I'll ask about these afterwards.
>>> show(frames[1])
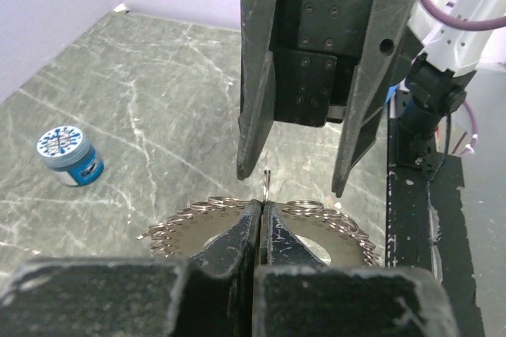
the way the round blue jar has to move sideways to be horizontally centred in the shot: right.
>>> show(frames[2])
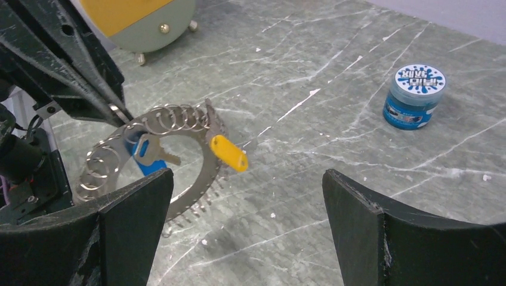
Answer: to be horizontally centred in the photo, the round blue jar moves left.
